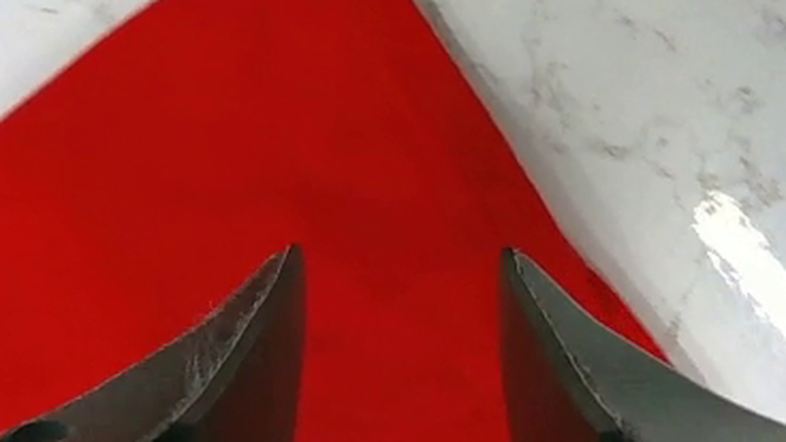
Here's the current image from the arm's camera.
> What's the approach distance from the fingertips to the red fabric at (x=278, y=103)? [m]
0.081 m ahead.
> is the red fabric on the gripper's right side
No.
